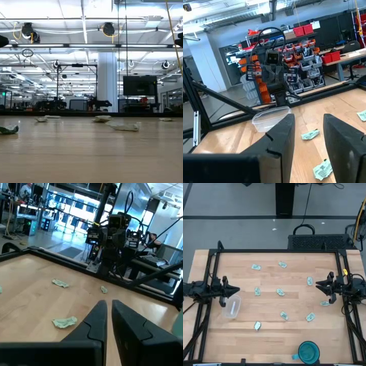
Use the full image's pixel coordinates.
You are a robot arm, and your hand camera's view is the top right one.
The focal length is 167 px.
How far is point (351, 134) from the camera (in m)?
0.075
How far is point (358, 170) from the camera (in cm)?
6.1
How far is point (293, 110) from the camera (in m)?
0.733
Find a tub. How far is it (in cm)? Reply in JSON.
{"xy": [272, 117], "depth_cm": 64.3}
